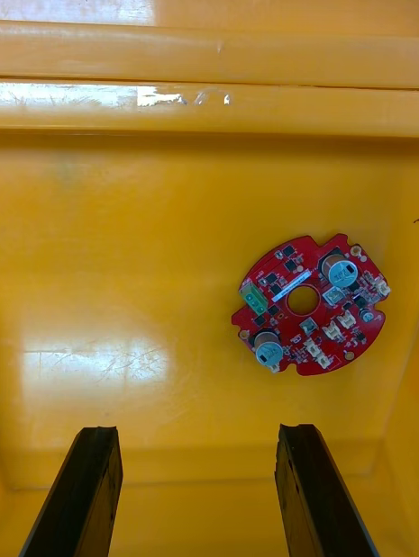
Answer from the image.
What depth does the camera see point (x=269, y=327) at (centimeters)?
That's 22.3 centimetres.
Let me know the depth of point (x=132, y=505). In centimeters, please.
Its depth is about 27.8 centimetres.
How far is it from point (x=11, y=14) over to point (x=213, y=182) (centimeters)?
~12.0 centimetres
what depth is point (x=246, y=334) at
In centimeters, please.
22.5 centimetres.
